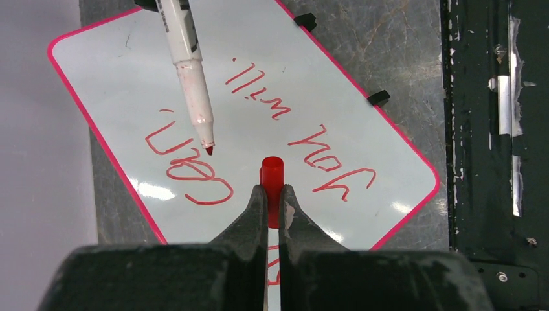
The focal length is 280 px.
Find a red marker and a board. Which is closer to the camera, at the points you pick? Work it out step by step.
Red marker: pixel (271, 172), depth ≈ 13.5 cm
Board: pixel (294, 113), depth ≈ 34.3 cm
Depths: 13.5 < 34.3
Closer: red marker
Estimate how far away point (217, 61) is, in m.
0.355
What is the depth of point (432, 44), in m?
0.357
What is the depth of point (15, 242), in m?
0.529
